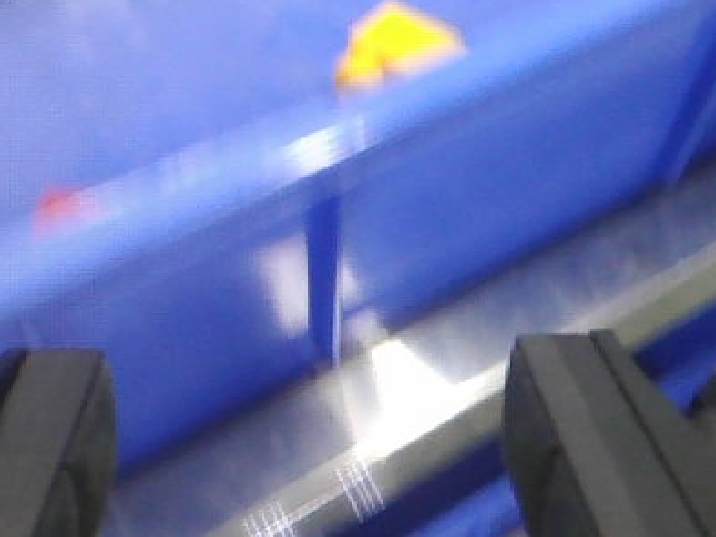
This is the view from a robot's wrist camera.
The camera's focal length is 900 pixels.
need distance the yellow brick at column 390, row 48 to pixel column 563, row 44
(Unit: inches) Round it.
9 inches.

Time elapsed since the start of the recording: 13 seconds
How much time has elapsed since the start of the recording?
The elapsed time is 13 seconds.

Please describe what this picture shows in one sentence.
The picture shows a blurry close view of a blue structure with a rounded edge and a shiny grey strip, with dark gripper fingers at the lower left and lower right.

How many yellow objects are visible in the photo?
One yellow object.

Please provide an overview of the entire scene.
A blue structure with a rounded rim runs diagonally across the view, and a shiny grey strip reflecting bright light lies below it. A yellow-orange object and a blurry red object are visible beyond the rim. Dark gripper fingers appear at the lower left and lower right.

